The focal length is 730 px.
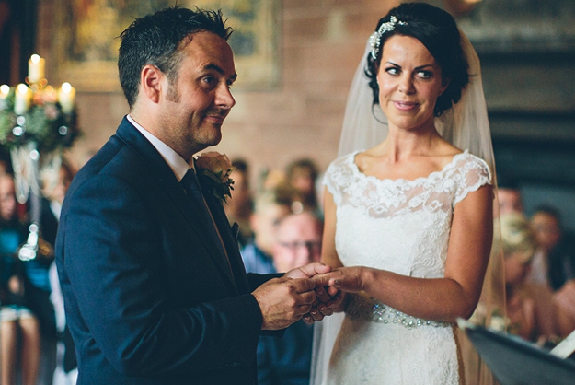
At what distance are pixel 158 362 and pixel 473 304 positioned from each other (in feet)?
3.06

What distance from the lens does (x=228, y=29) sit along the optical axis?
77.7 inches

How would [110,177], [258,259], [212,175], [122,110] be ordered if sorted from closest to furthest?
[110,177]
[212,175]
[258,259]
[122,110]

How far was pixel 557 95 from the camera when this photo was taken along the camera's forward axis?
18.1ft

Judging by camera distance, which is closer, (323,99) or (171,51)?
(171,51)

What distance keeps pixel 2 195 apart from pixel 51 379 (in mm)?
1272

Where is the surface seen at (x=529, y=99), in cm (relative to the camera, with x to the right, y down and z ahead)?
(191, -74, 568)

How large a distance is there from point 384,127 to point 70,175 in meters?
3.74

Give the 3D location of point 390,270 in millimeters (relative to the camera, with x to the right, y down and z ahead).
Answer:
(314, 237, 2196)

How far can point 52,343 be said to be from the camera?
433 cm

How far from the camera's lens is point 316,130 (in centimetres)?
706

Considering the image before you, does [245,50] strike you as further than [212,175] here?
Yes

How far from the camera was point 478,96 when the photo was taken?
2.36m

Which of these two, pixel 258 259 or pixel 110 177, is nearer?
pixel 110 177

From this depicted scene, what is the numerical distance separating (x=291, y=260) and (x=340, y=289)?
1.74m

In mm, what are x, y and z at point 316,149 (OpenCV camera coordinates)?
(287, -414, 7065)

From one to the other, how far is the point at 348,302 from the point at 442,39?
0.85 m

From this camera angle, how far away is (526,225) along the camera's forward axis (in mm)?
4308

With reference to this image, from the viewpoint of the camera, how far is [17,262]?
448cm

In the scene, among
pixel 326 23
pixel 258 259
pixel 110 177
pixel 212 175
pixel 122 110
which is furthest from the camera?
pixel 122 110

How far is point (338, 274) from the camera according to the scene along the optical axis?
1998 mm

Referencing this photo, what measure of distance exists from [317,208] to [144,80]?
4.00 metres

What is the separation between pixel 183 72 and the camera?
5.94ft
